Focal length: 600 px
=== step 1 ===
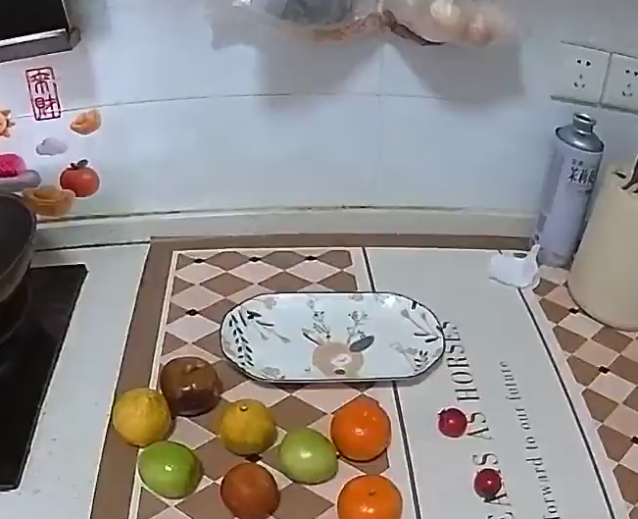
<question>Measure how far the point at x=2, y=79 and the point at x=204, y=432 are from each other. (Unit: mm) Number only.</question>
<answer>584</answer>
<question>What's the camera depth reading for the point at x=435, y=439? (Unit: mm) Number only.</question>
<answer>652</answer>
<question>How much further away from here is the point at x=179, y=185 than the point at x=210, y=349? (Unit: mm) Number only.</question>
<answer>163</answer>
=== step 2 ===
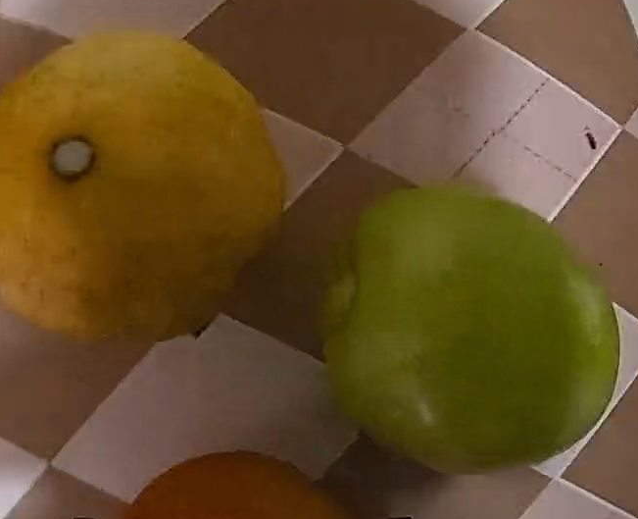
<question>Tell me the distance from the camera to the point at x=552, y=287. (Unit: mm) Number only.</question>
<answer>104</answer>
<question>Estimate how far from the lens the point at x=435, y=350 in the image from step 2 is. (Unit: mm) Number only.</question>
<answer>100</answer>
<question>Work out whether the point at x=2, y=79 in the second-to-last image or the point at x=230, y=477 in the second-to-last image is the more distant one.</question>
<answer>point at x=2, y=79 in the second-to-last image</answer>
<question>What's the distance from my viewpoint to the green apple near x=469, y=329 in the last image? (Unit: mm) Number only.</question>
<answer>100</answer>
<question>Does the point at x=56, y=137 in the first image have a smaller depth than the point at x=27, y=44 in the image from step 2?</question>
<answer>No</answer>
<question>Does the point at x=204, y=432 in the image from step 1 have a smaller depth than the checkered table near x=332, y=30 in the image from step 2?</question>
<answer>No</answer>
